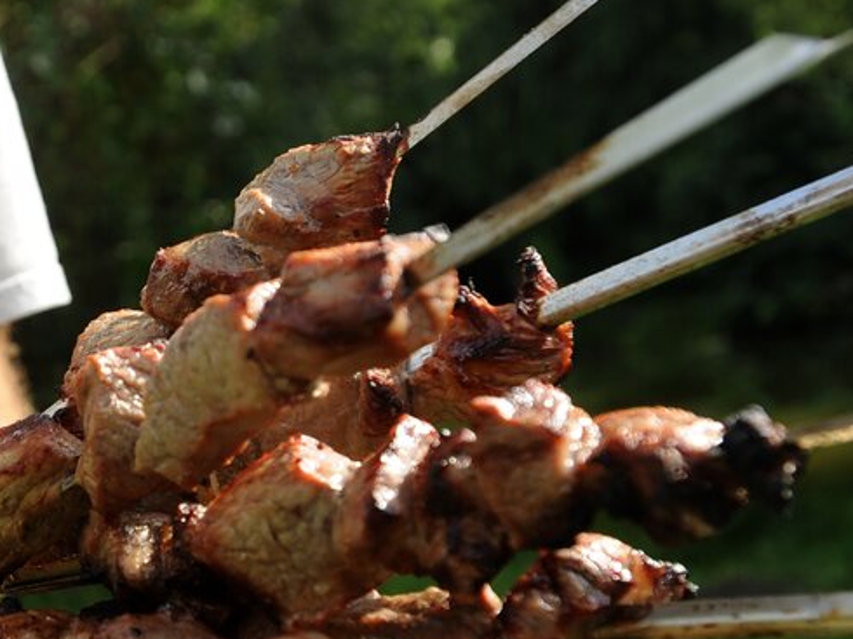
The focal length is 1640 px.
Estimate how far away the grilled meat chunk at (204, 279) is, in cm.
57.5
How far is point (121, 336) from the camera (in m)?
0.597
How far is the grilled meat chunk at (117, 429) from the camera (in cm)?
52.4
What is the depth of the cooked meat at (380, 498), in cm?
46.3
